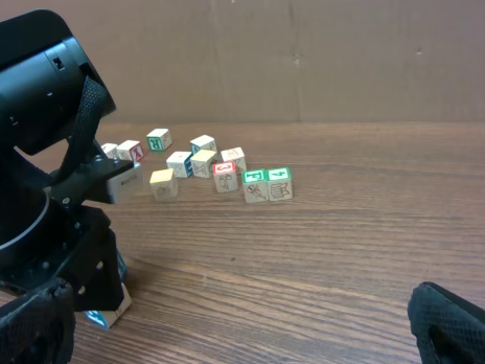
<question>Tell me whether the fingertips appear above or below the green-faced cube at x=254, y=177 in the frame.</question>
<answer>In the frame, the fingertips are below the green-faced cube at x=254, y=177.</answer>
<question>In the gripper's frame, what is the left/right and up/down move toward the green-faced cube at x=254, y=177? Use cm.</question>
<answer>Shift 0.3cm right and 11.1cm down.</answer>
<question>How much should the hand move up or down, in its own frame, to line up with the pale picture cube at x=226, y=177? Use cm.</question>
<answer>Go 12.2cm down.</answer>
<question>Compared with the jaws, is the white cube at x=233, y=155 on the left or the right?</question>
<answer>Confirmed: left.</answer>
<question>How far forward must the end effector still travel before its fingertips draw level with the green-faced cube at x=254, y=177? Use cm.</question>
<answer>About 31.9cm, forward only.</answer>
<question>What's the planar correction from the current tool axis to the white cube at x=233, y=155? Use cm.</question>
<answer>Move the gripper 2.7cm left and 10.9cm down.</answer>
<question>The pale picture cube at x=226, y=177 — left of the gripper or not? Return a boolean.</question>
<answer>True</answer>
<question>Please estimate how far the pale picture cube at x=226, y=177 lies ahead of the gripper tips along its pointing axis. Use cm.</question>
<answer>Looks like 34.2cm.</answer>
